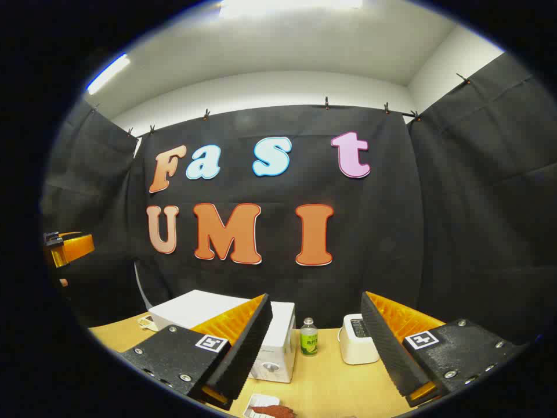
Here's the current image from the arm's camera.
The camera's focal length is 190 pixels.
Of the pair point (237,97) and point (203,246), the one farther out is point (237,97).
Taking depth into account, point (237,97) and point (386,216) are 1.267 m apart.
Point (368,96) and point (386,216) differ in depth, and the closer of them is point (386,216).
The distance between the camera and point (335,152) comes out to 0.791 m.
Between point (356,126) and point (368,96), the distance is 0.467 m.
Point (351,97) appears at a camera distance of 0.955 m.
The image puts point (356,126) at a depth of 0.806 m.
